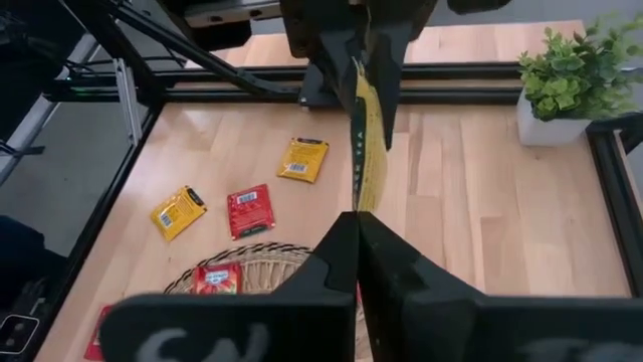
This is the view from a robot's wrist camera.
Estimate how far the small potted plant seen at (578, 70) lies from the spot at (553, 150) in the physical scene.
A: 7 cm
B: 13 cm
B

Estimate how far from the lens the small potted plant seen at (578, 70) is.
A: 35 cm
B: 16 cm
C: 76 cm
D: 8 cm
A

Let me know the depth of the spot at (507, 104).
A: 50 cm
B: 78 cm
A

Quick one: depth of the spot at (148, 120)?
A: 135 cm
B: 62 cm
B

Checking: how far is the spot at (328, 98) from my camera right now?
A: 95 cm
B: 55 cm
B

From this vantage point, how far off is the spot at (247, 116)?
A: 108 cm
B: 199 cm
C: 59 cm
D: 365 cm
C

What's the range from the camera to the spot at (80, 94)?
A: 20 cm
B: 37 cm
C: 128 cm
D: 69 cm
D

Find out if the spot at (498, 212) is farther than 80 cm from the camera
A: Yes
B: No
B

